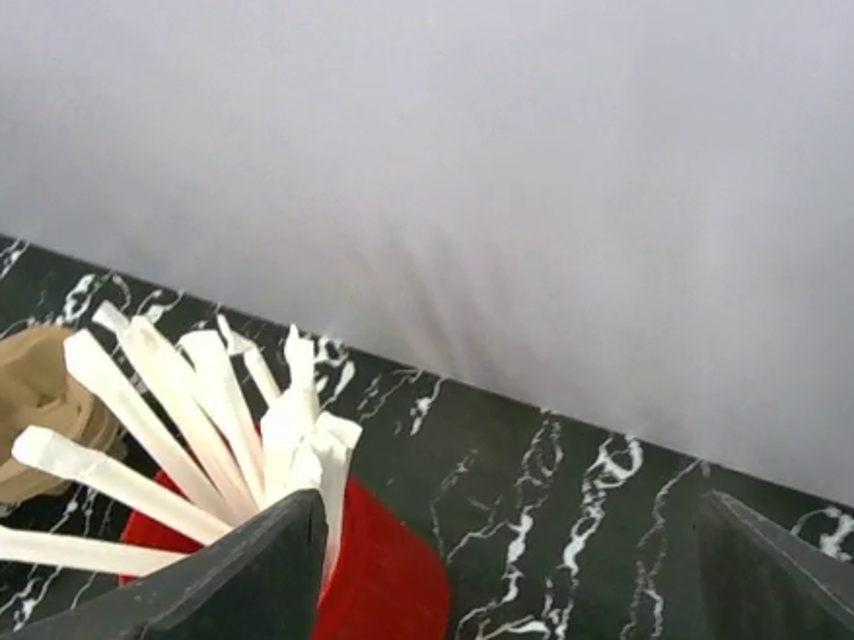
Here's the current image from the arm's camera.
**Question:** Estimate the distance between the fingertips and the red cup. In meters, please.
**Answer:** 0.227 meters.

